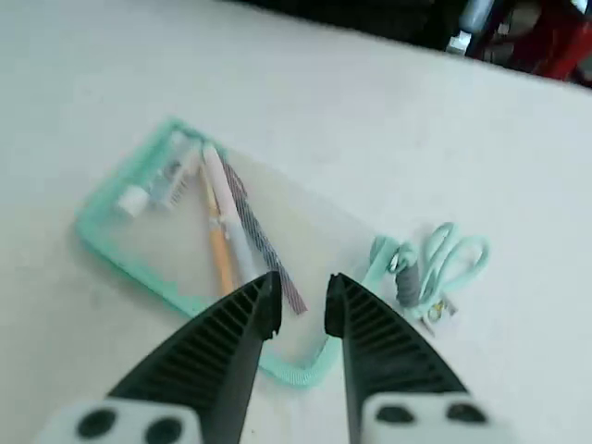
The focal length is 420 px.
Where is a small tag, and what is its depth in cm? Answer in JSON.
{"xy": [438, 319], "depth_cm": 32.9}
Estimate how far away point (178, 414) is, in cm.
7.5
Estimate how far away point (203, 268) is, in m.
0.327
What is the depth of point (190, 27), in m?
0.455
